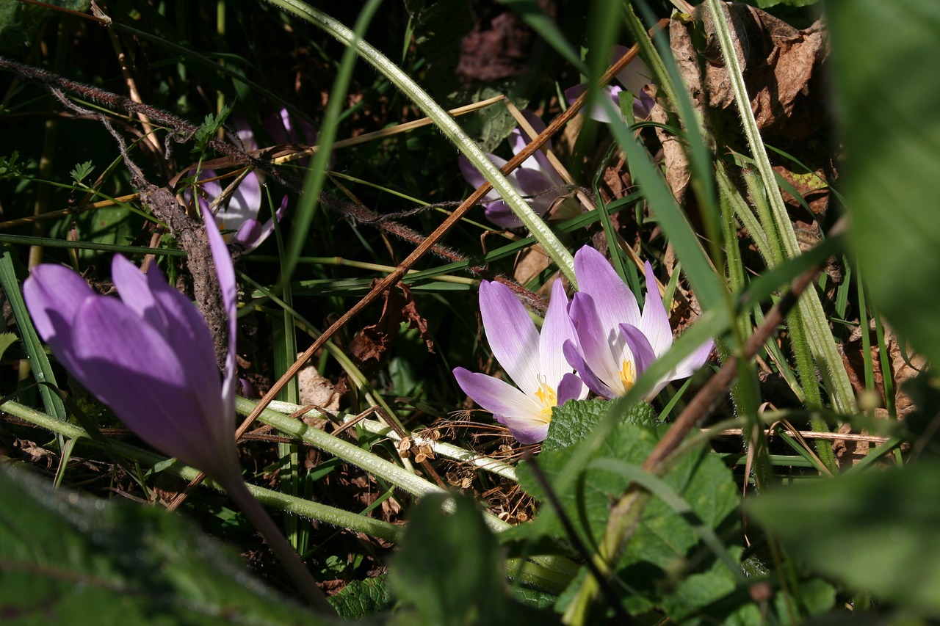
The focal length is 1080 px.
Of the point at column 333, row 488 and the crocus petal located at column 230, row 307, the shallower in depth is the crocus petal located at column 230, row 307.
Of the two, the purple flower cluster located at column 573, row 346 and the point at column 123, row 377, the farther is the purple flower cluster located at column 573, row 346.
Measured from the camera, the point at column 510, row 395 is thirty-four centimetres away.
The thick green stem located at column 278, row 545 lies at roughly twenty-four centimetres from the camera.
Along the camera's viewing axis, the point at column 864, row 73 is eighteen centimetres out.
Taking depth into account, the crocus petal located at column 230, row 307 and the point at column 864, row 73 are fourteen centimetres apart.
